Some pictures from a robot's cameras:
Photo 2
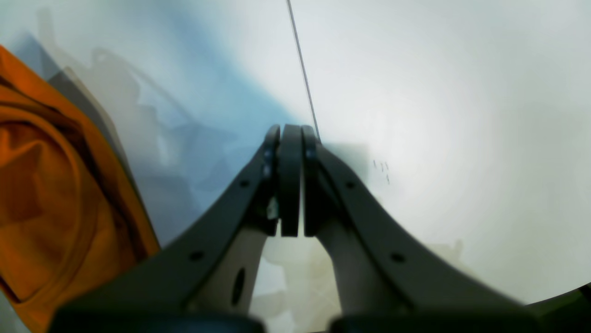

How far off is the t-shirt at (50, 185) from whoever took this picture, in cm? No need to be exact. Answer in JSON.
{"result_cm": 15}
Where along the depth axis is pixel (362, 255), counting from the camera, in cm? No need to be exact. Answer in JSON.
{"result_cm": 6}
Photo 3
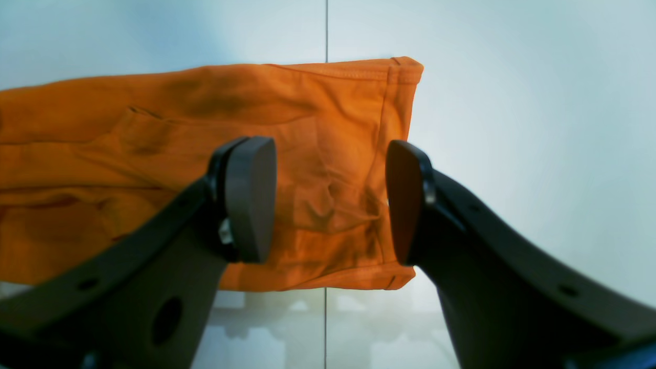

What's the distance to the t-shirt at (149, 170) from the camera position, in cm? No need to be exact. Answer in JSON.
{"result_cm": 19}
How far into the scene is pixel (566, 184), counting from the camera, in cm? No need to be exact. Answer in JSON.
{"result_cm": 21}
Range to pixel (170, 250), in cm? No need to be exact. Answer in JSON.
{"result_cm": 7}
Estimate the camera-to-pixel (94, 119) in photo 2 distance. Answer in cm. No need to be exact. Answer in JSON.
{"result_cm": 15}
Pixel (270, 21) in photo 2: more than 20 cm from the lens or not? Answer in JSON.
{"result": false}
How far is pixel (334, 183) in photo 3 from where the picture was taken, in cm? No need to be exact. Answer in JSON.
{"result_cm": 20}
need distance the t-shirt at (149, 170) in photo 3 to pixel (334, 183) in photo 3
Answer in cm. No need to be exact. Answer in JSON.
{"result_cm": 13}
